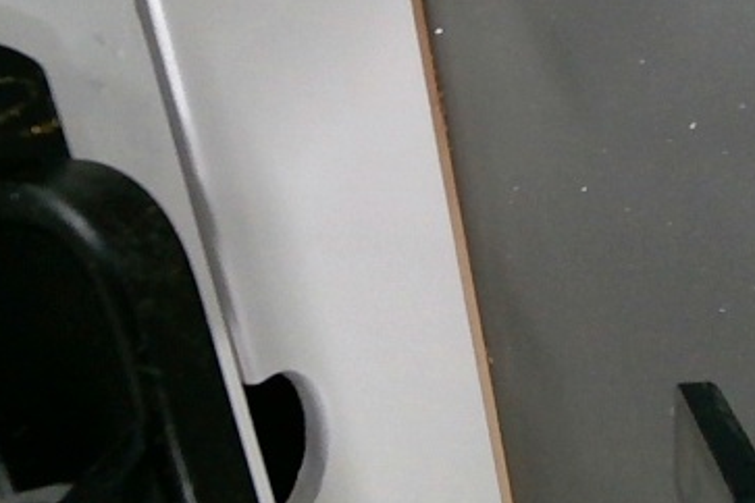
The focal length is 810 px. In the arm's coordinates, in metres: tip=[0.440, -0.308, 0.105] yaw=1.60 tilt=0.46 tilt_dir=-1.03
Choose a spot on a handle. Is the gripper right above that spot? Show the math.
Handle: pixel (34, 292)
Where the gripper would land: (600, 225)
Offset right in the image ≈ -0.048 m
Offset up in the image ≈ 0.048 m (as if seen from straight overhead; perspective puts the point's pixel below the landing spot)
Image right, in the arm's axes = (cos(yaw), sin(yaw)) = (cos(1.60), sin(1.60)) = (-0.029, 1.000)
Image up, in the arm's axes = (-sin(yaw), cos(yaw)) = (-1.000, -0.029)
Move = offset right × image right + offset up × image up = -0.048 × (-0.029, 1.000) + 0.048 × (-1.000, -0.029) = (-0.047, -0.049) m
New position = tip + move = (0.440, -0.308) + (-0.047, -0.049) = (0.393, -0.357) m
Distance to move = √((-0.047)² + (-0.049)²) = 0.068 m
Lined up (within 0.02 m)? 0.068 ≥ 0.02, so no
